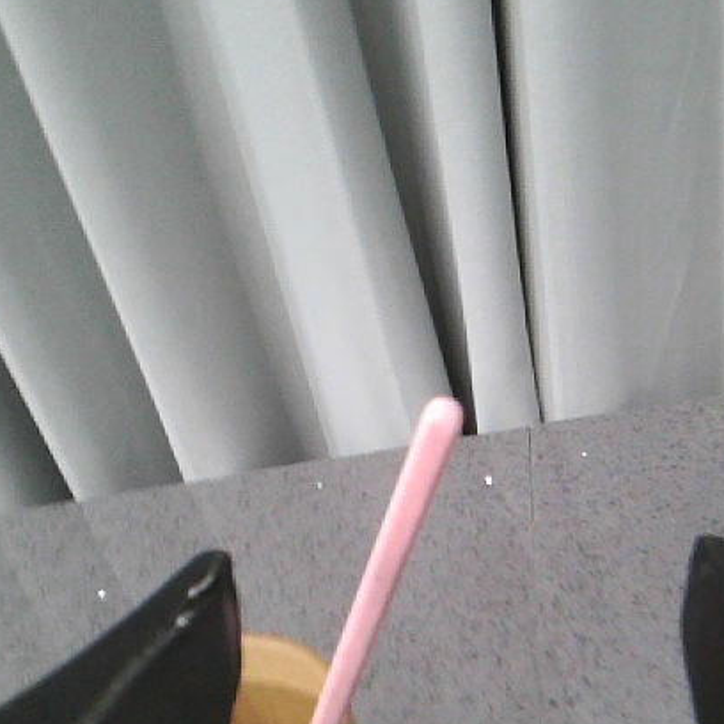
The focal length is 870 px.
The forward distance from the fingertips along the gripper's pointing direction to the thin pale pink chopstick at x=440, y=421 is 4.1 cm.
Laterally, the thin pale pink chopstick at x=440, y=421 lies away from the gripper tips by 0.6 cm left.
The end-effector-frame vertical offset from the gripper line to the thin pale pink chopstick at x=440, y=421 comes out to 0.9 cm up.
